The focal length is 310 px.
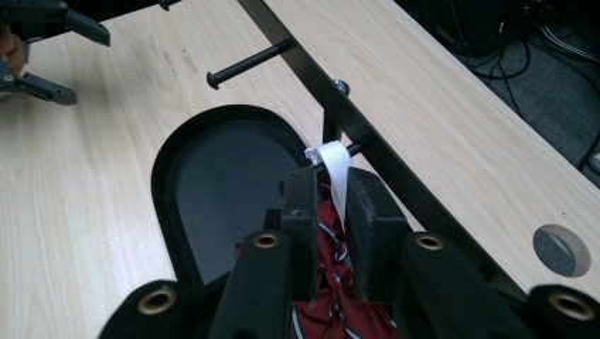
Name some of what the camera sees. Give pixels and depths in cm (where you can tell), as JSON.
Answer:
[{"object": "strap", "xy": [338, 173], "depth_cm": 10.2}, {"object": "bow tie", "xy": [329, 281]}, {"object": "rack", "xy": [395, 160], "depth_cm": 11.4}]

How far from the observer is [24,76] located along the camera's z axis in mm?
282

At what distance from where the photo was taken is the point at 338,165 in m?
0.102

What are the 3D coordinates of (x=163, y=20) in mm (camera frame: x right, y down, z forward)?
(-200, -222, 450)

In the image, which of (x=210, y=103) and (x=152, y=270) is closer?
(x=152, y=270)

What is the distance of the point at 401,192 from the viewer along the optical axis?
118 millimetres

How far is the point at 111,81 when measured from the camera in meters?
0.397

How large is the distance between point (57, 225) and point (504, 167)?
46.8 cm

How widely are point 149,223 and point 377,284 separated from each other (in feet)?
0.936

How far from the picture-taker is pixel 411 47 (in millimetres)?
411

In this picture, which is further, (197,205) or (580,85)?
(580,85)

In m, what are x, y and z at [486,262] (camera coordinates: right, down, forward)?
(0.051, 0.025, 0.083)

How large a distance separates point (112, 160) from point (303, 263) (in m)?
0.338

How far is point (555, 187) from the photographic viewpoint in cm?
31.6

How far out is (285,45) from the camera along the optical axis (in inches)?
5.91

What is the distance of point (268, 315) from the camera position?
51 millimetres

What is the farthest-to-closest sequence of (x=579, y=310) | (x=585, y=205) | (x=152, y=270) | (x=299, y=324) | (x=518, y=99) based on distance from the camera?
(x=518, y=99)
(x=585, y=205)
(x=152, y=270)
(x=299, y=324)
(x=579, y=310)

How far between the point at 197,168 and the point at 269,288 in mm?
294
